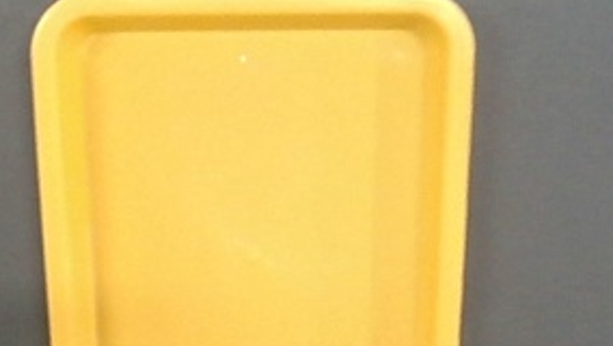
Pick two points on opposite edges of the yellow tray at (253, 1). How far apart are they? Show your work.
Physical size ~ 26.8 cm
Opposite edges: (42, 244), (465, 244)
Apparent size = 465 - 42 = 423 px
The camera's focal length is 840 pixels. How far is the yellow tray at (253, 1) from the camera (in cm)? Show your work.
Depth = focal length * physical size / apparent size = 840 * 26.8 / 423 = 53.2 cm
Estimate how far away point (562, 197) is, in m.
0.54
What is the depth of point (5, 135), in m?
0.55
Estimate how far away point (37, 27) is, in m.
0.53
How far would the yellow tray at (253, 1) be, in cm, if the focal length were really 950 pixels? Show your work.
Depth = focal length * physical size / apparent size = 950 * 26.8 / 423 = 60.2 cm
